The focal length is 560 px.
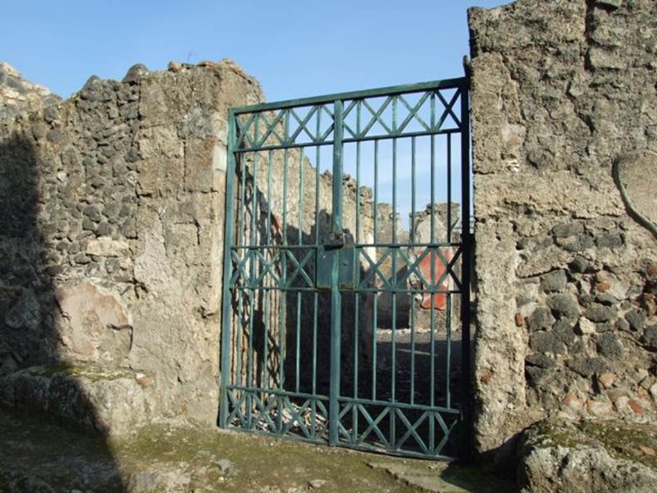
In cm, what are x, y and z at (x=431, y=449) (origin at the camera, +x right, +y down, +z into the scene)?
(66, 130, 362)

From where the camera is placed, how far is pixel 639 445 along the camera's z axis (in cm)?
282

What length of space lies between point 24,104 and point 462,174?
4.21 metres

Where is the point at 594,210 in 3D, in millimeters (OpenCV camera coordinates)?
(1559, -213, 3307)

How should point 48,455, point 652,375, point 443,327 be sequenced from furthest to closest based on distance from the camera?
point 443,327 → point 48,455 → point 652,375

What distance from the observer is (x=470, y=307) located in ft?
11.5

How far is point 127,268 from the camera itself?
4531 millimetres

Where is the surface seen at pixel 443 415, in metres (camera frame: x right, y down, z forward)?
(0.99, 1.45, 4.86)

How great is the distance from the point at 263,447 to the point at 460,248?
1920 mm

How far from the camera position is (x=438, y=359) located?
26.1 ft

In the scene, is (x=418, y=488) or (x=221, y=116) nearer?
(x=418, y=488)

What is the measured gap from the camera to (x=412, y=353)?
371 centimetres

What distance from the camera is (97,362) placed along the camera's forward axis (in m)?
4.55

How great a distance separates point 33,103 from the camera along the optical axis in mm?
5371

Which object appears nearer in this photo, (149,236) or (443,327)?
(149,236)

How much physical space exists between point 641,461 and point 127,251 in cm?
376

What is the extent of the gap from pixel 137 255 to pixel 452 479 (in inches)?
113

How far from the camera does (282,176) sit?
17.7 feet

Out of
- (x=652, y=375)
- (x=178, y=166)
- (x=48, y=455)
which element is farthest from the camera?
(x=178, y=166)

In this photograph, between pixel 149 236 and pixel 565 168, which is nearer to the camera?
pixel 565 168

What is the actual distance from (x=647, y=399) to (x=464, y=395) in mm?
1032

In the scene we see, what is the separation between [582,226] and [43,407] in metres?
4.04

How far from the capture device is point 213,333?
4293 millimetres
